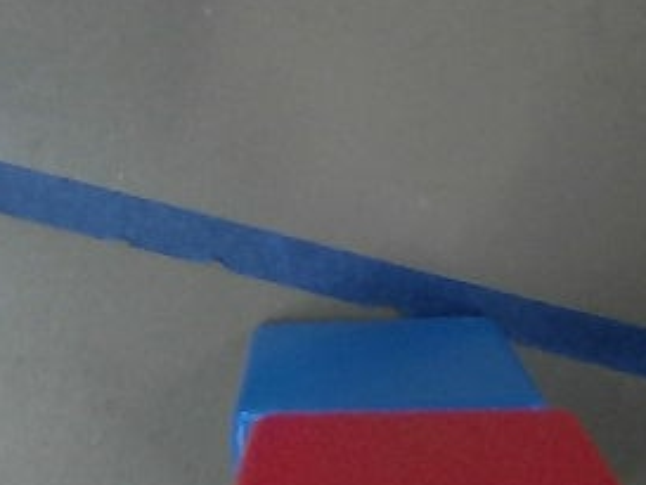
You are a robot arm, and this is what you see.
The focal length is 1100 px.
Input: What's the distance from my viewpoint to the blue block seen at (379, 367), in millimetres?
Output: 190 mm
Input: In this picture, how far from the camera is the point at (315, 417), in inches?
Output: 6.5 in
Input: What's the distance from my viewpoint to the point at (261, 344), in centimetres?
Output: 20.6 cm
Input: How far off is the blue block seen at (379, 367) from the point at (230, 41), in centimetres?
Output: 6.8 cm
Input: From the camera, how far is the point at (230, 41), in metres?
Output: 0.207 m
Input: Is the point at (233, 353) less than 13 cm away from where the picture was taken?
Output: No
